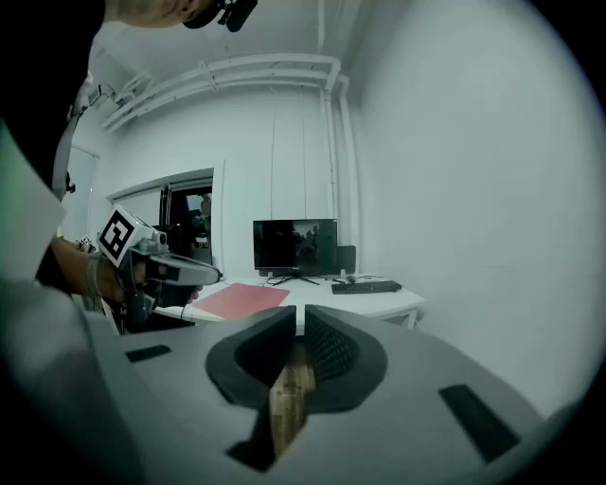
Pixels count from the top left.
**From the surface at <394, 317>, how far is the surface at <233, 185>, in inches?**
63.3 in

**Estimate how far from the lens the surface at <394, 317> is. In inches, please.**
26.7 in

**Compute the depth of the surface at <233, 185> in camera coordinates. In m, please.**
1.218 m

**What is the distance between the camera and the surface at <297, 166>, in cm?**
125.9 cm

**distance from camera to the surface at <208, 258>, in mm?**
1111 mm

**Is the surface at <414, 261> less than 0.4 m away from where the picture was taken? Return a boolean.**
false

